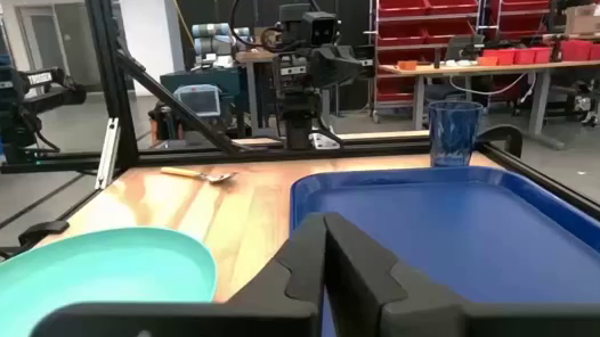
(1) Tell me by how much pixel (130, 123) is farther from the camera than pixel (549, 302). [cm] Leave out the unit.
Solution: 37.4
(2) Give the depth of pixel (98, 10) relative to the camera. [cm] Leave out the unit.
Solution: 62.6
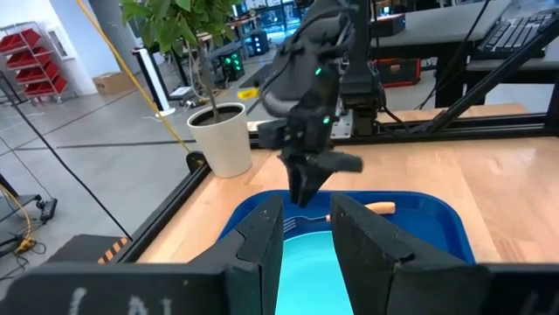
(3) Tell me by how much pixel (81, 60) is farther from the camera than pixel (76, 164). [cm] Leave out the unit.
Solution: 247.5
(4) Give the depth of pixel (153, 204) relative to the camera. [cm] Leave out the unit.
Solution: 218.0
